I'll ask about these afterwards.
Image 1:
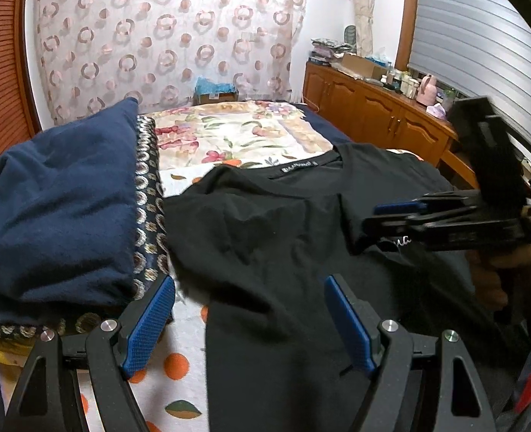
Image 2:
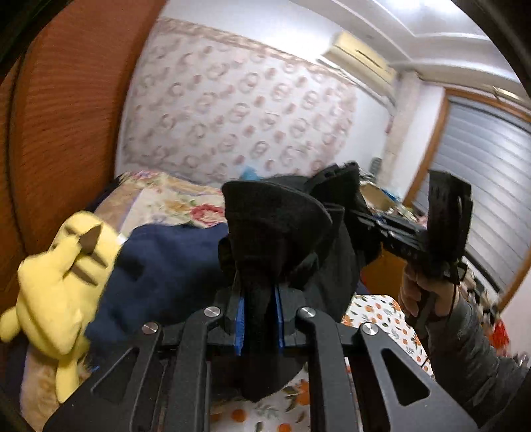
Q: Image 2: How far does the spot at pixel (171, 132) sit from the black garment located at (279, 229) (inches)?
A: around 72.3 in
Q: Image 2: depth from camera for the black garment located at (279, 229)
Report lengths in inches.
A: around 3.9 in
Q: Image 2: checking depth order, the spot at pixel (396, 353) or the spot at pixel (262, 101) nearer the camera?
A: the spot at pixel (396, 353)
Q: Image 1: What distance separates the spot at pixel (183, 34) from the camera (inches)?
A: around 49.9 in
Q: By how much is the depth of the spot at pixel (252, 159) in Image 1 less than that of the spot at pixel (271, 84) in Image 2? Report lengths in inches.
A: 28.4 in
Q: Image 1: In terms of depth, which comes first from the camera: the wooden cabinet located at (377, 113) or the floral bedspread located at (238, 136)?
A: the floral bedspread
